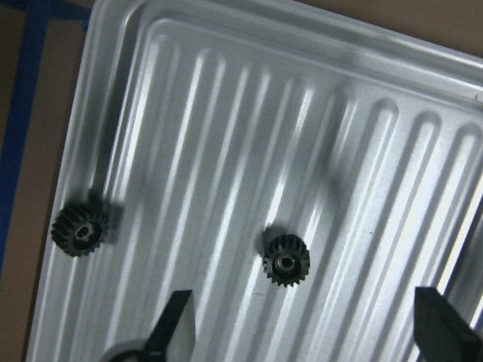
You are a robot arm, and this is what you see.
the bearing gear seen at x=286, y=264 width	0.02 m
